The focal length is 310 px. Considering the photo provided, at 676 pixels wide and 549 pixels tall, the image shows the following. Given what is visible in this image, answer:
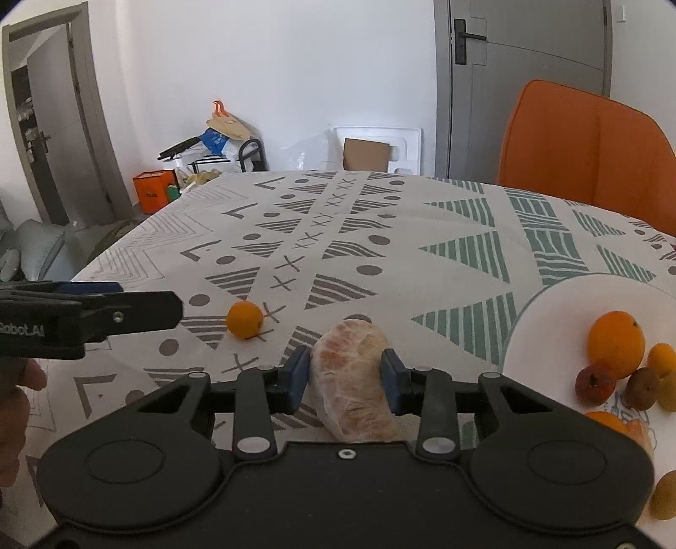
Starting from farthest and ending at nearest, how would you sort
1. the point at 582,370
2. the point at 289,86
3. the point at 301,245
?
the point at 289,86 → the point at 301,245 → the point at 582,370

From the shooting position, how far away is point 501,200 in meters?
0.333

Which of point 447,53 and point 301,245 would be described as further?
point 447,53

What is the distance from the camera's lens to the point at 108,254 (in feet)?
1.050

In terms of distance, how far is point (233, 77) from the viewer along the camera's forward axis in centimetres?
149.8

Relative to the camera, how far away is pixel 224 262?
26.9 centimetres

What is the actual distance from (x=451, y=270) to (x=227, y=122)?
180.8cm

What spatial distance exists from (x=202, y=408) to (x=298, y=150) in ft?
5.300

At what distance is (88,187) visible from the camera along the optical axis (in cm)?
197.3

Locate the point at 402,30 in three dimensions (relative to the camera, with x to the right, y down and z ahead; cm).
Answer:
(26.1, -117.4, 113.2)

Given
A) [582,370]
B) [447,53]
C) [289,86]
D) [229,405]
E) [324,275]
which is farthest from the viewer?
[289,86]

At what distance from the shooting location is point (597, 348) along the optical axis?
0.464ft

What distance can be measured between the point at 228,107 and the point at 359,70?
2.769 feet

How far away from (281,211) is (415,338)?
226 mm

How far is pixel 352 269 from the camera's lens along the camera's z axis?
24.4cm

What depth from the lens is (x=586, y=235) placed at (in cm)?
26.6

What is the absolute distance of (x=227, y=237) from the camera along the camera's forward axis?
1.015ft

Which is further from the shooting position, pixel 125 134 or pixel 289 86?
pixel 125 134

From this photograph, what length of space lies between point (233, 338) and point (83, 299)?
4.64 inches

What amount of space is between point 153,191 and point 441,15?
2.280 metres

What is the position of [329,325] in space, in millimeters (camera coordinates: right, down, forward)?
(-12, 30, 208)

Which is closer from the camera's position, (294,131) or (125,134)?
(294,131)

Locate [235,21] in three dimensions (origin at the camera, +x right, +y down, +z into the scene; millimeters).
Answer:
(-635, -1465, 1257)
